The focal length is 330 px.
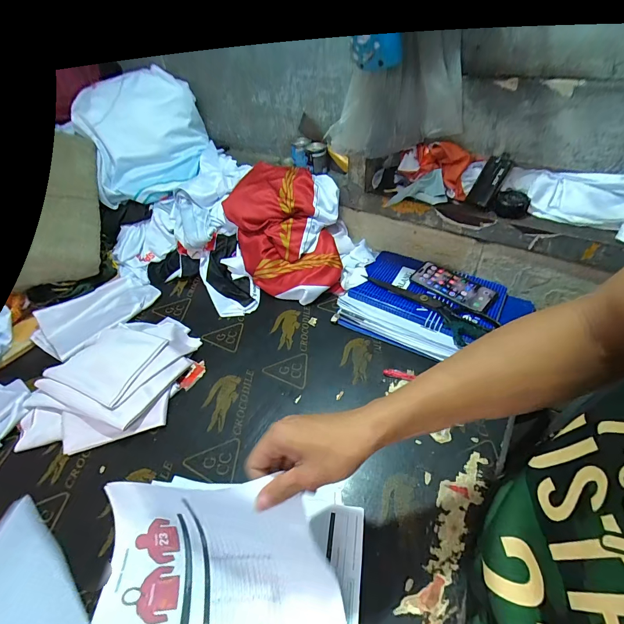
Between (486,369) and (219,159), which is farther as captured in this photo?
(219,159)

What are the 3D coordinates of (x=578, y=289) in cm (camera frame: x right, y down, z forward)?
(50.3, -4.2, 61.7)

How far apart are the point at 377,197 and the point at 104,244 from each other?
683mm

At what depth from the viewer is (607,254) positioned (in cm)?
54.9

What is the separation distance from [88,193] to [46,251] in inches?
6.74

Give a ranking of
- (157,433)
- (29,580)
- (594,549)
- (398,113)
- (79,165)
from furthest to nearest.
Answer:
(79,165) > (398,113) > (157,433) > (29,580) > (594,549)

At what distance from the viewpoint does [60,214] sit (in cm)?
71.2

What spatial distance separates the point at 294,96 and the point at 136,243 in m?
0.524

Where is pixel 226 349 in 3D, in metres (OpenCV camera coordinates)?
(-0.173, 0.076, 0.666)

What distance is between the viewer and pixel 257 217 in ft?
2.444

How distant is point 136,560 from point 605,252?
830 mm

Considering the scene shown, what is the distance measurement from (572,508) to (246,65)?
2.895 feet

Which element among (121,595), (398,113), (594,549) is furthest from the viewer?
(398,113)

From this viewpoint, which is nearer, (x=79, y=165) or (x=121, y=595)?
(x=121, y=595)

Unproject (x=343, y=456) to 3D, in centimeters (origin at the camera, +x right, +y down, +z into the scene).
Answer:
(2.9, 13.2, 29.8)

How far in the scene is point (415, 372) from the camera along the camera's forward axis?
1.932 feet

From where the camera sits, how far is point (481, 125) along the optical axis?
600mm

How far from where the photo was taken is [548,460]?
26.8 centimetres

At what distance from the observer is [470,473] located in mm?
466

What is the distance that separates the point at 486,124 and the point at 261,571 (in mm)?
770

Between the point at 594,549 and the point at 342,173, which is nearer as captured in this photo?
the point at 594,549

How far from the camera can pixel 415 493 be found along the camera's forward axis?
454 mm

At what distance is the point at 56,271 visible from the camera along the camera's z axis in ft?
2.308
